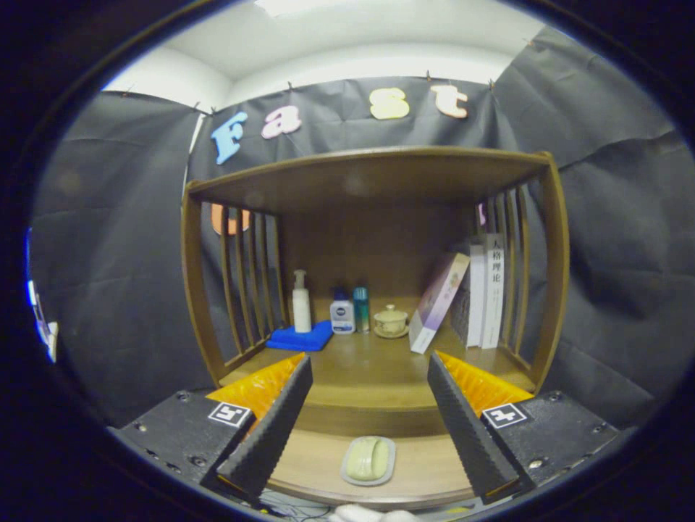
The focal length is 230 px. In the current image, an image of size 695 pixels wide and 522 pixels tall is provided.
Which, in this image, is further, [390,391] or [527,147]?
[527,147]

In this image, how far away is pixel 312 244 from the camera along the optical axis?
622mm

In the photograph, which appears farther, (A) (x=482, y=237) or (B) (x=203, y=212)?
(B) (x=203, y=212)

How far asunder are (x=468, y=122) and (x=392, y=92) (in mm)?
441

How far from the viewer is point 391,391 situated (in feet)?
1.00

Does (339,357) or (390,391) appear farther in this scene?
(339,357)

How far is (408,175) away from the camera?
325mm

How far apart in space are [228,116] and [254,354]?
150.7 centimetres

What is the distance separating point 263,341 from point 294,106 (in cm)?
129.3

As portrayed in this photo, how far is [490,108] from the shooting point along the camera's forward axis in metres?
0.77

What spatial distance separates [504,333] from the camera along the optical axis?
14.09 inches

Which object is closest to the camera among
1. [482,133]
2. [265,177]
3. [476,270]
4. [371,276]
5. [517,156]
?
[517,156]

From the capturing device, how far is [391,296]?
0.59 metres

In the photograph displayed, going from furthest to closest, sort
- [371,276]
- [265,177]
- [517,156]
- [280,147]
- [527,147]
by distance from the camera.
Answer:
[280,147]
[527,147]
[371,276]
[265,177]
[517,156]

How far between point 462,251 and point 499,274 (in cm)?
10.0

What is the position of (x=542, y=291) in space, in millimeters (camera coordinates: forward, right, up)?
(728, 827, -150)

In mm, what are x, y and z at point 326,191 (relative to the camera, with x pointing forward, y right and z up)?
(411, -40, 145)

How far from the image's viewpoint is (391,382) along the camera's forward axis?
33.3cm

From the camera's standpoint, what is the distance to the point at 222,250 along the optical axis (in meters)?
0.41

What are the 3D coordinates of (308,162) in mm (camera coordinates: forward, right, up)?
(265, -53, 140)

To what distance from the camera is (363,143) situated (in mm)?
947

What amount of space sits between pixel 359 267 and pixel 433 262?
0.19 m

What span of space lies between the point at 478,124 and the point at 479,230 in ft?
2.66
